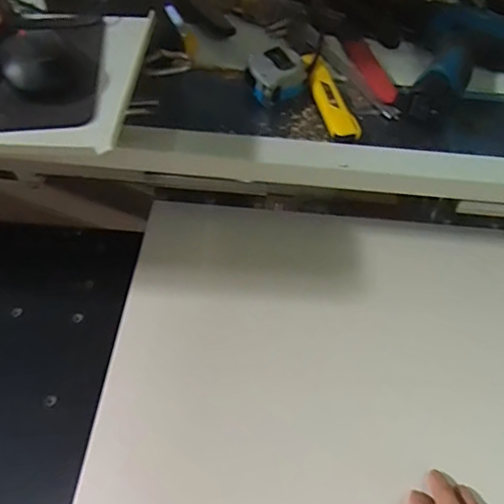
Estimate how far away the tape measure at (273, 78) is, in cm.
59.3
